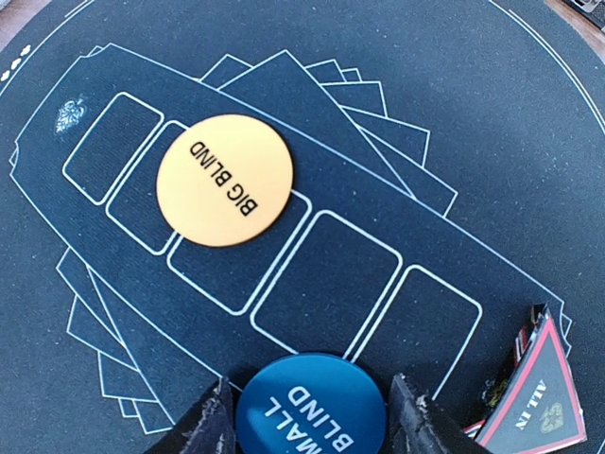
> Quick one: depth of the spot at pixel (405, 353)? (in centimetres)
The depth is 9.6 centimetres.
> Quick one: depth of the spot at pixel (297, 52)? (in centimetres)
The depth is 12.4 centimetres.
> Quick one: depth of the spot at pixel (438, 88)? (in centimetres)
The depth is 12.0 centimetres.
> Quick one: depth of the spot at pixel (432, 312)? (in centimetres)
The depth is 9.9 centimetres.
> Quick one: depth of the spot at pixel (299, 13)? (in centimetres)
The depth is 13.0 centimetres.
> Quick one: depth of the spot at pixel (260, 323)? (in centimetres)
The depth is 9.9 centimetres.
